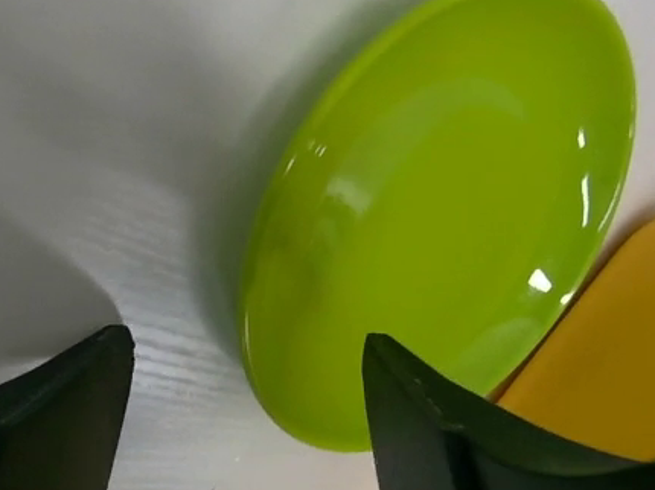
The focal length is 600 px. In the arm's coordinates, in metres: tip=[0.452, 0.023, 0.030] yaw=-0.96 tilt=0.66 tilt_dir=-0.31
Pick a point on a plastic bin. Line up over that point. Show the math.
Plastic bin: pixel (632, 346)
Where the gripper would land: (235, 334)
Error right in the picture ~ 0.162 m
Error up in the picture ~ -0.050 m
Picture right, in the arm's axes = (cos(yaw), sin(yaw)) = (cos(-0.96), sin(-0.96)) = (0.574, -0.819)
Picture up, in the arm's axes = (-sin(yaw), cos(yaw)) = (0.819, 0.574)
Move = error right * picture right + error up * picture up = 0.162 * (0.574, -0.819) + (-0.050) * (0.819, 0.574) = (0.052, -0.161) m
Target = tip + move = (0.452, 0.023) + (0.052, -0.161) = (0.504, -0.138) m
Distance to move = sqrt(0.052**2 + (-0.161)**2) = 0.169 m
Lined up before moving (within 0.02 m)? 0.169 >= 0.02, so no
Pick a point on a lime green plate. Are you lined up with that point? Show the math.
Lime green plate: pixel (450, 194)
Where the gripper would land: (235, 334)
Error right in the picture ~ 0.075 m
Error up in the picture ~ 0.022 m
Picture right, in the arm's axes = (cos(yaw), sin(yaw)) = (cos(-0.96), sin(-0.96)) = (0.574, -0.819)
Picture up, in the arm's axes = (-sin(yaw), cos(yaw)) = (0.819, 0.574)
Move = error right * picture right + error up * picture up = 0.075 * (0.574, -0.819) + 0.022 * (0.819, 0.574) = (0.061, -0.049) m
Target = tip + move = (0.452, 0.023) + (0.061, -0.049) = (0.513, -0.026) m
Distance to move = sqrt(0.061**2 + (-0.049)**2) = 0.078 m
Lined up (within 0.02 m)? 0.078 >= 0.02, so no
